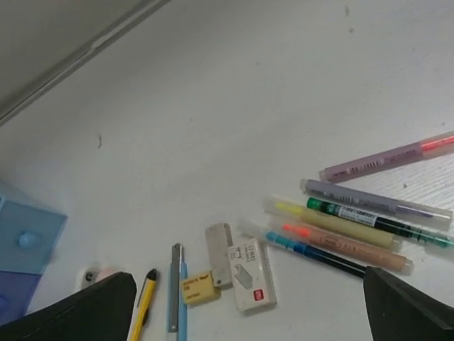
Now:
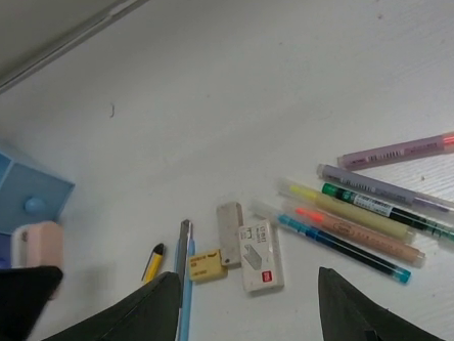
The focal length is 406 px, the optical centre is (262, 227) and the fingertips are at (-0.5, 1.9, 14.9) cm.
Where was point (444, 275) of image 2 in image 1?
[433, 281]
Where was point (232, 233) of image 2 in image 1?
[222, 254]
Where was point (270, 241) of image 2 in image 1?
[259, 259]
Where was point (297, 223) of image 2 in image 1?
[284, 240]
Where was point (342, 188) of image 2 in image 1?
[326, 202]
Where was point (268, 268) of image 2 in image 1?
[259, 286]
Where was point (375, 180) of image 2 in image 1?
[358, 191]
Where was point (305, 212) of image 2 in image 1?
[291, 228]
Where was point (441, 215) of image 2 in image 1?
[425, 221]
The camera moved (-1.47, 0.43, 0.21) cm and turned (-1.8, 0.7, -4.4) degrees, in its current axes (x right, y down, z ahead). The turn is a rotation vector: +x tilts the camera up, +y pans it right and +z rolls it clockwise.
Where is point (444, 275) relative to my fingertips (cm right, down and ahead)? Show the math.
Match in image 1: (433, 281)
Lens distortion: small
Without the rotation = (433, 281) rotated by (1.8, -0.7, 4.4) degrees = (422, 280)
Parallax in x = 422 − 444 = -22 px
Pixels from centre = 422 − 262 = 160 px
Depth = (focal length × move right − pixels from centre × move ahead) ÷ parallax = (406 × (-1.47) − 160 × 0.21) ÷ (-22) = (-596.82 − 33.6) ÷ (-22) = -630.42 ÷ (-22) = 28.7 cm
Right of the camera ≈ 13.0 cm
Down from the camera ≈ 3.5 cm
Offset = (right, down, depth) − fingertips = (13.0, 3.5, 28.7) − (-0.5, 1.9, 14.9) = (13.5, 1.6, 13.8) cm
Is that point where the fingertips would close? no
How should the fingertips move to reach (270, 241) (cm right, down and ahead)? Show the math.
Match in image 1: (259, 259)
Lens distortion: small
Without the rotation = (259, 259) rotated by (1.8, -0.7, 4.4) degrees = (252, 246)
Parallax in x = 252 − 270 = -18 px
Pixels from centre = 252 − 262 = -10 px
Depth = (focal length × move right − pixels from centre × move ahead) ÷ parallax = (406 × (-1.47) − (-10) × 0.21) ÷ (-18) = (-596.82 − (-2.1)) ÷ (-18) = -594.72 ÷ (-18) = 33.0 cm
Right of the camera = (x − centre x) × depth ÷ focal length = (270 − 262) × 33.0 ÷ 406 = 0.7 cm
Down from the camera = (y − centre y) × depth ÷ focal length = (241 − 227) × 33.0 ÷ 406 = 1.1 cm
Offset = (right, down, depth) − fingertips = (0.7, 1.1, 33.0) − (-0.5, 1.9, 14.9) = (1.2, -0.8, 18.1) cm
Is that point where the fingertips would close? no
